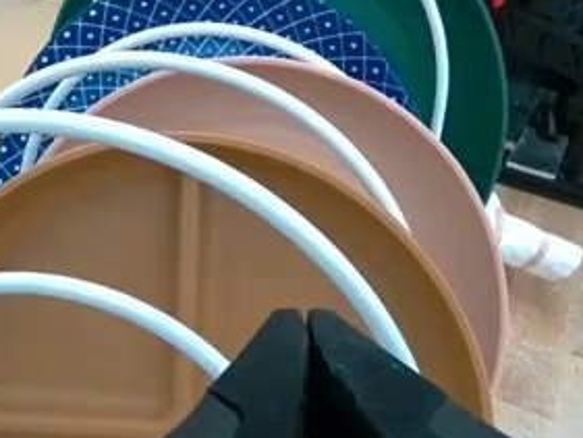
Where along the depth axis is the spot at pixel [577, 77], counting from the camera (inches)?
29.0 in

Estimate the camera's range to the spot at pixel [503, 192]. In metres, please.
0.748 m

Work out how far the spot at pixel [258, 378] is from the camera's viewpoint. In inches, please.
3.1 in

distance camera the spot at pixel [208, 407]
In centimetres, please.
7.1 cm

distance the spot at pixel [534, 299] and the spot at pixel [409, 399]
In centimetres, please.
47.1 cm

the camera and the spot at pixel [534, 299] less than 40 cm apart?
No

